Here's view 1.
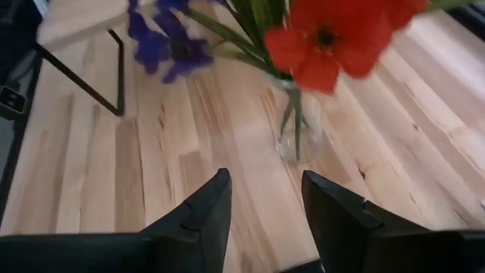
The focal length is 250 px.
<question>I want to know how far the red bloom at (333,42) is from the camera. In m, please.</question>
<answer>The distance between the lens and the red bloom at (333,42) is 0.076 m.</answer>
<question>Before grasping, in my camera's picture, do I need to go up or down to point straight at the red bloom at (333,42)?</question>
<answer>For the jaws to point directly at the red bloom at (333,42), the camera frame direction is up.</answer>
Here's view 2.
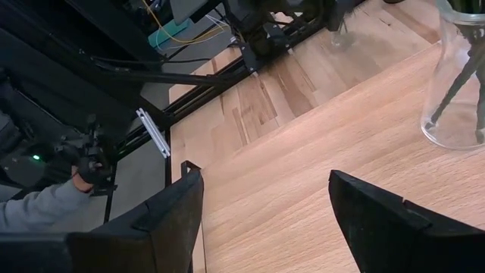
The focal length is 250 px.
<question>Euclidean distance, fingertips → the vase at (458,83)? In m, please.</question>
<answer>The straight-line distance between the gripper tips and the vase at (458,83) is 0.165 m.</answer>
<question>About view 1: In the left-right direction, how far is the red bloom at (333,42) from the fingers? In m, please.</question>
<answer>The lateral offset of the red bloom at (333,42) from the gripper fingertips is 0.016 m right.</answer>
